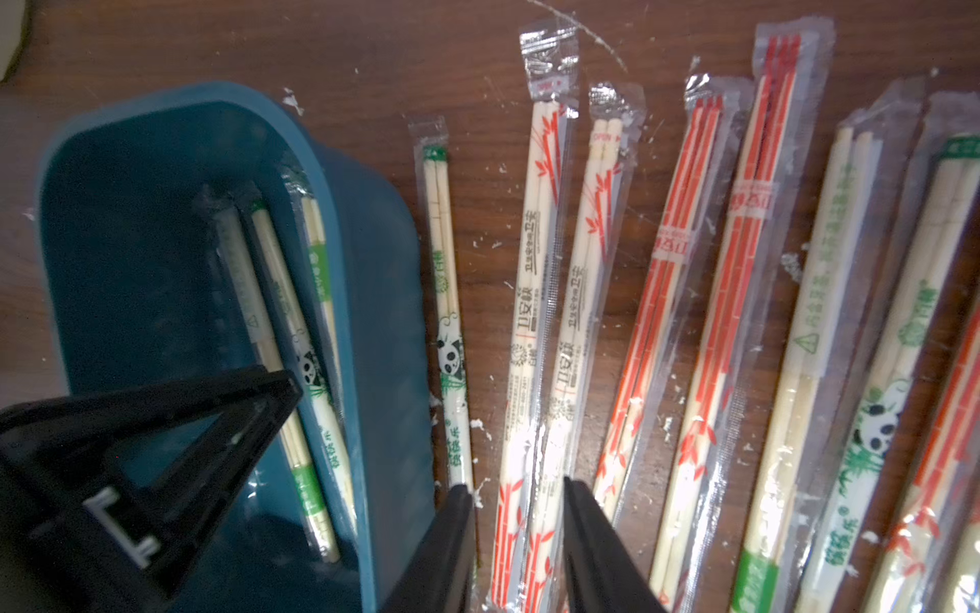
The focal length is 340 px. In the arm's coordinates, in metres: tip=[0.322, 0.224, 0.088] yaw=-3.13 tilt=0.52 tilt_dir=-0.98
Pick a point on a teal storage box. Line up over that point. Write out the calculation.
Teal storage box: at (130, 160)
Spot straight below the gripper: (554, 425)
Offset right in the picture ~ -0.178 m
Offset up in the picture ~ 0.108 m
Picture right, in the arm's axes = (cos(yaw), sin(yaw)) = (cos(-3.13), sin(-3.13)) = (-1.000, -0.012)
Picture up, in the arm's axes = (-sin(yaw), cos(yaw)) = (0.012, -1.000)
Move = offset right * picture right + offset up * picture up = -0.178 * (-1.000, -0.012) + 0.108 * (0.012, -1.000) = (0.179, -0.106) m
New position = tip + move = (0.322, 0.224) + (0.179, -0.106) = (0.501, 0.118) m
Length of the move = sqrt(0.179**2 + (-0.106)**2) = 0.208 m
Lined up before the move (within 0.02 m)? 0.208 >= 0.02, so no
